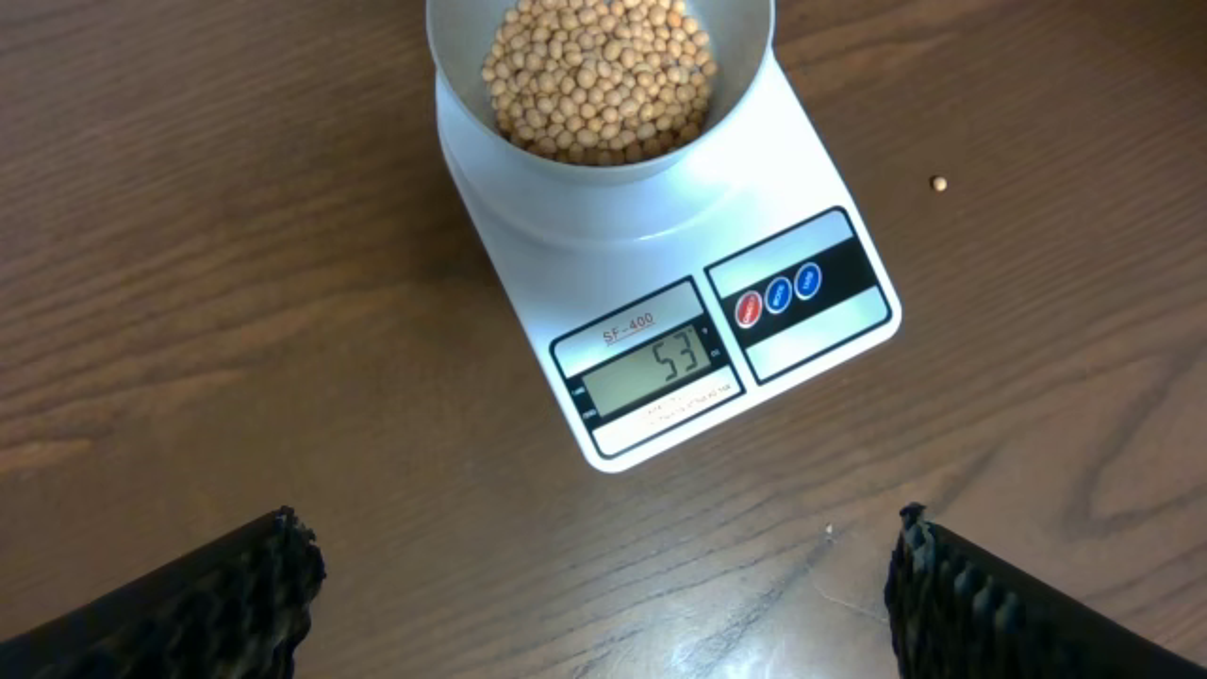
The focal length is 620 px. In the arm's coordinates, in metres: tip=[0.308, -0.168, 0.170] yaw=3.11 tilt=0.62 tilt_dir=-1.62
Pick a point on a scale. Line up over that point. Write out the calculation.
Scale: pixel (547, 283)
Going straight down, the gripper lands at: (601, 481)
Gap right in the image ≈ -0.024 m
Gap up in the image ≈ 0.082 m
Image right, in the arm's axes = (cos(yaw), sin(yaw)) = (cos(3.11), sin(3.11)) = (-1.000, 0.032)
Image up, in the arm's axes = (-sin(yaw), cos(yaw)) = (-0.032, -1.000)
Move = gap right × image right + gap up × image up = -0.024 × (-1.000, 0.032) + 0.082 × (-0.032, -1.000) = (0.021, -0.083) m
Target = tip + move = (0.308, -0.168) + (0.021, -0.083) = (0.329, -0.251) m
Distance to move = √(0.021² + (-0.083)²) = 0.086 m
Lined up before moving (within 0.02 m)? 0.086 ≥ 0.02, so no
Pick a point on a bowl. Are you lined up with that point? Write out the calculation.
Bowl: pixel (744, 46)
Going straight down, the gripper lands at: (601, 481)
Gap right in the image ≈ 0.051 m
Gap up in the image ≈ 0.163 m
Image right, in the arm's axes = (cos(yaw), sin(yaw)) = (cos(3.11), sin(3.11)) = (-1.000, 0.032)
Image up, in the arm's axes = (-sin(yaw), cos(yaw)) = (-0.032, -1.000)
Move = gap right × image right + gap up × image up = 0.051 × (-1.000, 0.032) + 0.163 × (-0.032, -1.000) = (-0.056, -0.161) m
Target = tip + move = (0.308, -0.168) + (-0.056, -0.161) = (0.252, -0.329) m
Distance to move = √((-0.056)² + (-0.161)²) = 0.170 m
Lined up (within 0.02 m)? 0.170 ≥ 0.02, so no
